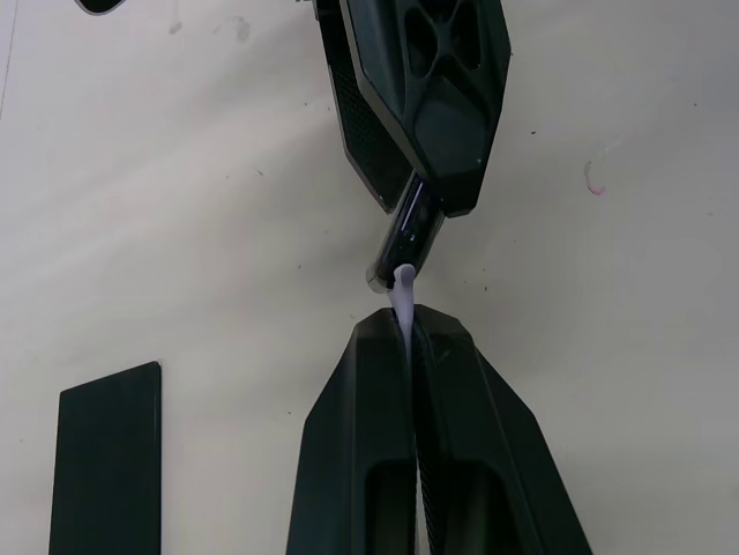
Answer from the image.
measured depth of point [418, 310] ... 9 centimetres.
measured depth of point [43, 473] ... 21 centimetres.
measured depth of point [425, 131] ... 8 centimetres.
